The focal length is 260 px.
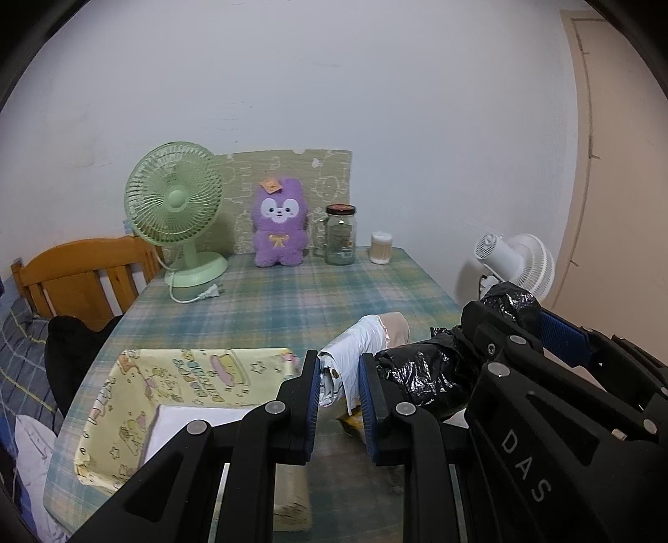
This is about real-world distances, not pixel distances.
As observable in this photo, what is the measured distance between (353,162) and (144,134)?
0.60 metres

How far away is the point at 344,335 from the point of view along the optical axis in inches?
5.16

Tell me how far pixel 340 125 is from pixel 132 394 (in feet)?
2.28

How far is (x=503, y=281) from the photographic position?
0.69m

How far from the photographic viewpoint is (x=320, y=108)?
53.1cm

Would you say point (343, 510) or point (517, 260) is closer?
point (343, 510)

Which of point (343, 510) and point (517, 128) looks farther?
point (517, 128)

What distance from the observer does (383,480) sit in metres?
0.20

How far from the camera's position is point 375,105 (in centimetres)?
54.5

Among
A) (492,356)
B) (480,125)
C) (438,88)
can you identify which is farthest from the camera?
(480,125)

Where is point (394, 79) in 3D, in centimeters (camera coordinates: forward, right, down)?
(50.6, 15.7, -58.0)

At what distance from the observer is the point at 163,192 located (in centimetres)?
37.7

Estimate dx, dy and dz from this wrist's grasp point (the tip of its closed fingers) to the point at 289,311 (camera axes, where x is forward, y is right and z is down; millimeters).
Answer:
(327, -85, -1)

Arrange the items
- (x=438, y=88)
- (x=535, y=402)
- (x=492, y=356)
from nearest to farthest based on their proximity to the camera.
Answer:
(x=535, y=402), (x=492, y=356), (x=438, y=88)

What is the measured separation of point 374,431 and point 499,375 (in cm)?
3.9

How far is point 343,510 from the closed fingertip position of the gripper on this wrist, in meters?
0.17

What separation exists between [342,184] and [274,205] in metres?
0.20

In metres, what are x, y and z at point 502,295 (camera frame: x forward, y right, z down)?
(0.111, 0.084, 0.001)

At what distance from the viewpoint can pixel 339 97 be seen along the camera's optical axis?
521mm

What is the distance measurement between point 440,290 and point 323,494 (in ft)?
1.55

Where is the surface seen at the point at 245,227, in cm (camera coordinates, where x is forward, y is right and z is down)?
(65.6, -25.0, -17.7)

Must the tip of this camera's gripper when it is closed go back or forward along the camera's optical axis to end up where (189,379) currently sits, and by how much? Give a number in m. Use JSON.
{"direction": "forward", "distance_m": 0.099}

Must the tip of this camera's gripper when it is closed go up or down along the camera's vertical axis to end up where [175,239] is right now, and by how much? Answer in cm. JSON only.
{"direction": "up", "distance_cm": 14.3}

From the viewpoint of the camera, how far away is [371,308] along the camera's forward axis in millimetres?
470

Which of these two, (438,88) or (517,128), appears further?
(517,128)

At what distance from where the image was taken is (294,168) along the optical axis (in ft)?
1.98

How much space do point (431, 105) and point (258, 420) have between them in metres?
0.81
